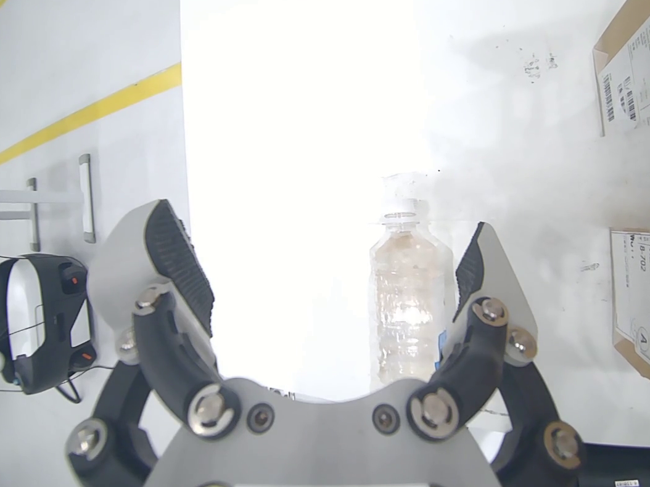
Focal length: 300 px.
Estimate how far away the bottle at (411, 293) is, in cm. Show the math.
Physical size: about 6.9 cm
Edges: (370, 293), (444, 293)
Size in pixels = 444 - 370 = 74 px
Distance = focal length * physical size / size in pixels = 300 * 6.9 / 74 = 28.0 cm
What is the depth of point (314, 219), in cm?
32.0
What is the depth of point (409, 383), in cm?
6.5
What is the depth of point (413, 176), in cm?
27.6
